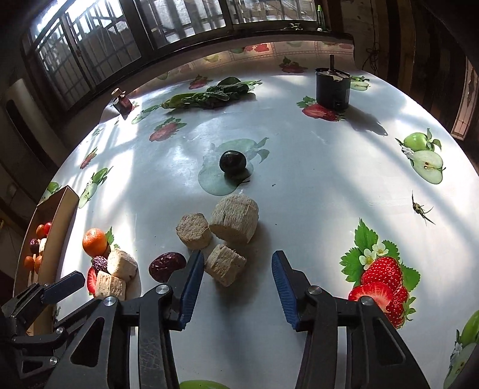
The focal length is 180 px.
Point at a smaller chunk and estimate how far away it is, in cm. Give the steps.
Position in the image: (225, 263)
Edge pixels: (213, 278), (234, 250)
Apparent span = √((234 − 213)² + (278 − 250)²) = 35 px
Real span ≈ 2.3 cm
Distance from the camera = focal length × real span / apparent span = 180 × 2.3 / 35 = 11.8 cm
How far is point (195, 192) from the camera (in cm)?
18.7
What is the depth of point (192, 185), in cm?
19.3
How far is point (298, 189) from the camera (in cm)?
16.2
